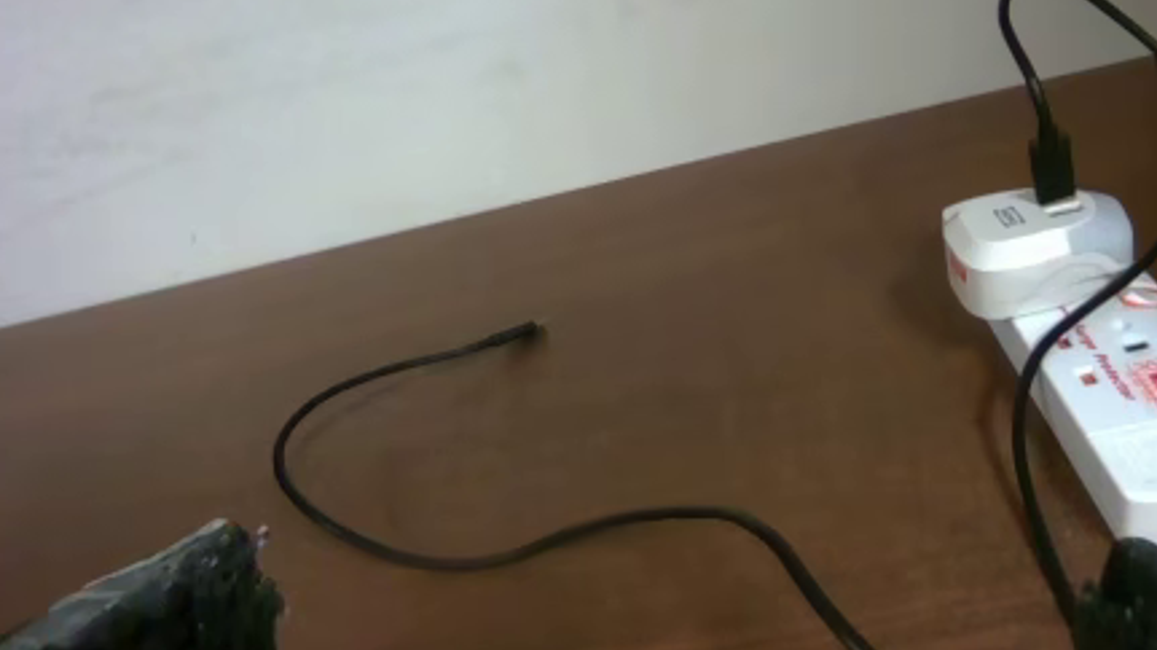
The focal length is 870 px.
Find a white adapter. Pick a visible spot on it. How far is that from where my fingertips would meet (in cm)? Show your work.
Where the fingertips would meet: at (682, 575), depth ≈ 9.5 cm
White adapter: at (1034, 256), depth ≈ 34.0 cm
Forward = object depth - fingertip depth = 34.0 - 9.5 = 24.5 cm
Right of the fingertips ≈ 13.7 cm
Down from the fingertips ≈ -3.4 cm
Total distance = √(forward² + right² + down²) = √(24.5² + 13.7² + (-3.4)²) = 28.3 cm
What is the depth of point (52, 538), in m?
0.419
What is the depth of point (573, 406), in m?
0.413
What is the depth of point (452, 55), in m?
0.583
